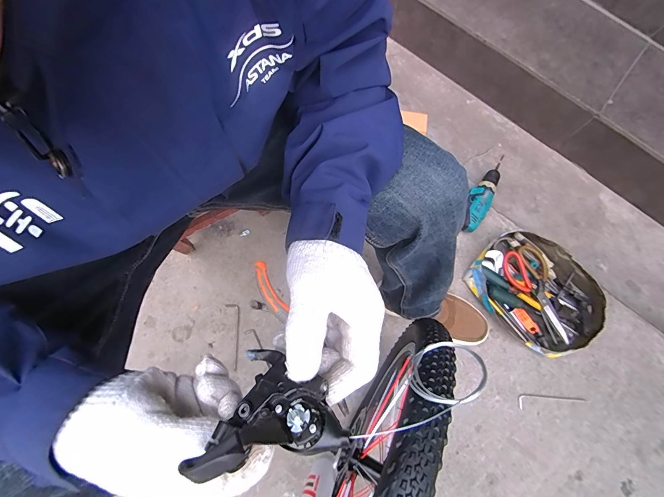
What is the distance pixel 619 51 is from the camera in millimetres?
848

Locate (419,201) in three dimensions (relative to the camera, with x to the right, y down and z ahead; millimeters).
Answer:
(93, -50, 354)

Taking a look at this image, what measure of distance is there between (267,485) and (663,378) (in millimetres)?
945

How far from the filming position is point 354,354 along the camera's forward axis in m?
0.252

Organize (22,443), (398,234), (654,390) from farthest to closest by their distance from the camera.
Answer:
1. (654,390)
2. (398,234)
3. (22,443)

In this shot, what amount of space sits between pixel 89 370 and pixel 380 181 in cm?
28.9

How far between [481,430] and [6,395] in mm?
835

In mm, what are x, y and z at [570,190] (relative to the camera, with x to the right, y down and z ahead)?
(657, -161, 917)

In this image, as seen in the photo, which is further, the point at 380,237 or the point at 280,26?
the point at 380,237

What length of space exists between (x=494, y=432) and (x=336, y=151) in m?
0.769

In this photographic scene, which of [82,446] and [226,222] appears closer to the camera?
[82,446]

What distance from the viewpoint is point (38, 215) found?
0.742 feet

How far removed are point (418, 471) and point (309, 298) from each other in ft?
0.696

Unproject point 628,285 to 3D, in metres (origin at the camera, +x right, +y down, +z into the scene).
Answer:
(0.748, 0.094, 0.838)

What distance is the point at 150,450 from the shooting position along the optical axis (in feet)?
0.734

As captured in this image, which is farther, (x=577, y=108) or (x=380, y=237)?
(x=577, y=108)

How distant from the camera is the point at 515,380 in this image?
78.3 centimetres

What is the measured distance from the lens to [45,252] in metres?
0.238

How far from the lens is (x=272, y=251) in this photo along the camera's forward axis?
85.0 cm

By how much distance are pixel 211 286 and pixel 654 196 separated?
1.117m

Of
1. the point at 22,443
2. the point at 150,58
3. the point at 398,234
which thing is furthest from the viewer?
the point at 398,234

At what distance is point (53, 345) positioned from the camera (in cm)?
26.5

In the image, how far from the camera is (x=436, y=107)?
0.993 metres
